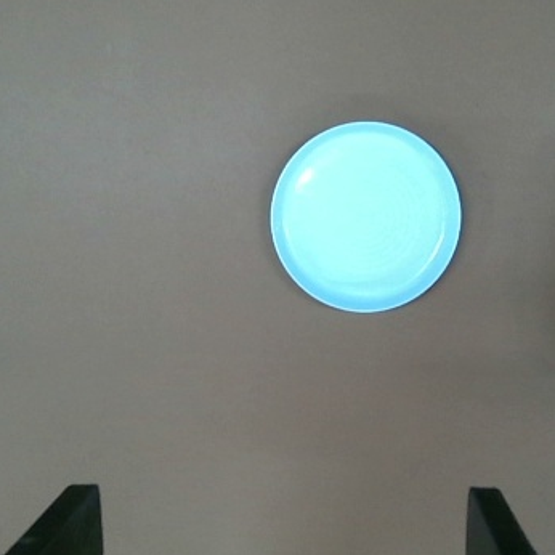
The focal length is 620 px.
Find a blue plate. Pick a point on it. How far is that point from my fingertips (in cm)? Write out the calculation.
Where the fingertips would meet: at (283, 522), depth ≈ 16.4 cm
Blue plate: at (366, 204), depth ≈ 61.6 cm
Ahead = object depth - fingertip depth = 61.6 - 16.4 = 45.2 cm
Right of the fingertips ≈ 5.4 cm
Down from the fingertips ≈ -14.4 cm
Distance = sqrt(ahead^2 + right^2 + down^2) = sqrt(45.2^2 + 5.4^2 + (-14.4)^2) = 47.7 cm
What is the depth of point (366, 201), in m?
0.615
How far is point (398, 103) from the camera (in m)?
0.611
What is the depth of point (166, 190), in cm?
63.5
